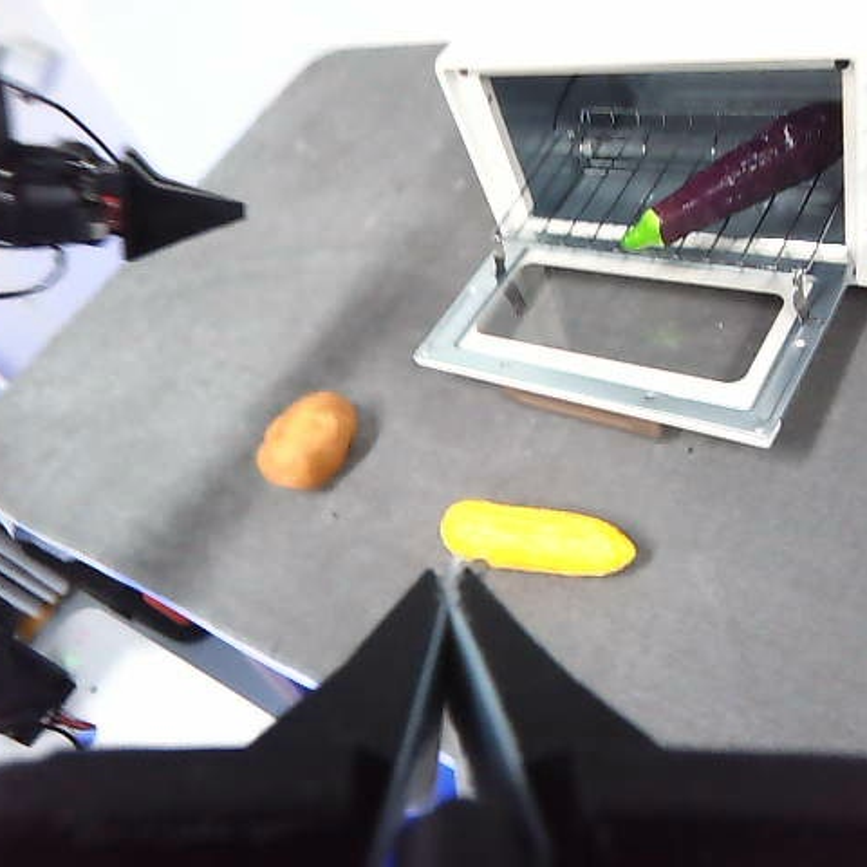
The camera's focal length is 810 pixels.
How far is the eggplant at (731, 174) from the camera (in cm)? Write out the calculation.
Actual size ≈ 3.8 cm
Endpoints: (721, 158), (750, 205)
Size in the image = √((750 - 721)² + (205 - 158)²) = 55 px
Depth = focal length × actual size / size in the image = 810 × 3.8 / 55 = 56.0 cm
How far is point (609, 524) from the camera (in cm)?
52.6
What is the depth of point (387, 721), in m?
0.084
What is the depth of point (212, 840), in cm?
5.3
